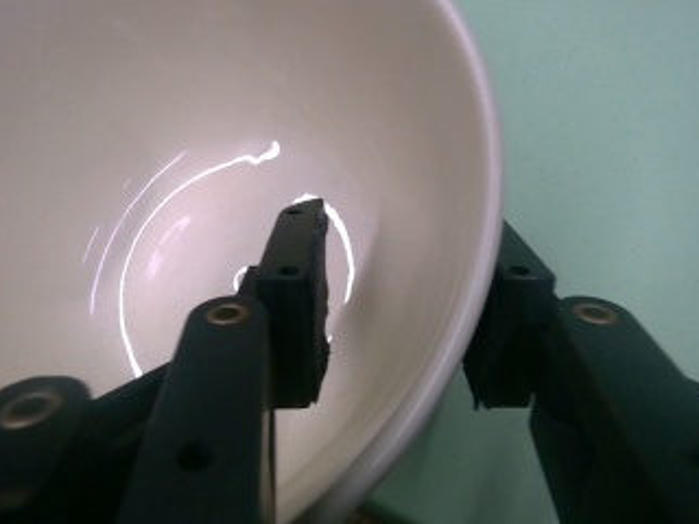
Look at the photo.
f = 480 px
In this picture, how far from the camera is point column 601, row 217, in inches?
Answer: Point column 601, row 217 sits about 4.9 in away.
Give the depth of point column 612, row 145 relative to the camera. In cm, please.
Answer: Maybe 12.9 cm.
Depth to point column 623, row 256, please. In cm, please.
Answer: It's about 12.0 cm away.
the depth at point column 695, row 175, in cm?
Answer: Maybe 12.2 cm.
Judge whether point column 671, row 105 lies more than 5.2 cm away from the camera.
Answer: yes
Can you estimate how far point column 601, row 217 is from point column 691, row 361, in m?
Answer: My estimate is 0.040 m.
